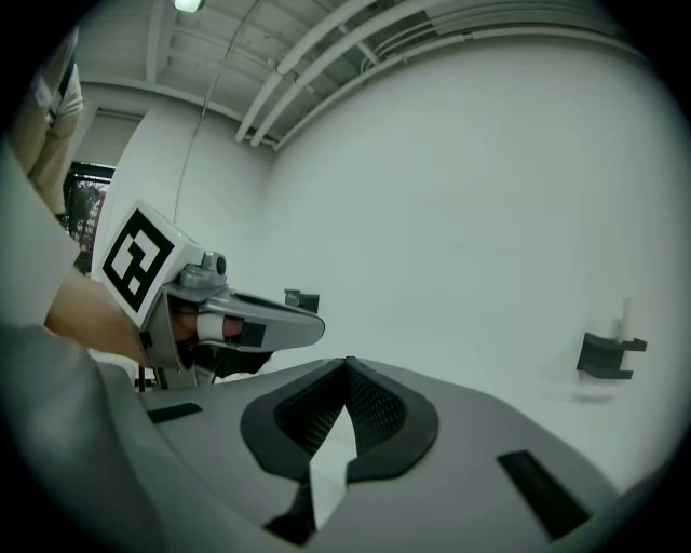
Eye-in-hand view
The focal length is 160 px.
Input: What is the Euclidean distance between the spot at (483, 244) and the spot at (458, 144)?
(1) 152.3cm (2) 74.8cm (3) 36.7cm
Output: (3) 36.7cm
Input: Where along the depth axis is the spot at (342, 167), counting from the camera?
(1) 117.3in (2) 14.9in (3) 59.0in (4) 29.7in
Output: (4) 29.7in
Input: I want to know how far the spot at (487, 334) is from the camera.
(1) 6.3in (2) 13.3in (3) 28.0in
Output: (2) 13.3in
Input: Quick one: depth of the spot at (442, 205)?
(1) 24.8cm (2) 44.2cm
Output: (2) 44.2cm
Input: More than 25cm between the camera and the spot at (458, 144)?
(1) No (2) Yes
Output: (2) Yes
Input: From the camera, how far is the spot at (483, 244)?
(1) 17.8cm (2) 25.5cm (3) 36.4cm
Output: (3) 36.4cm
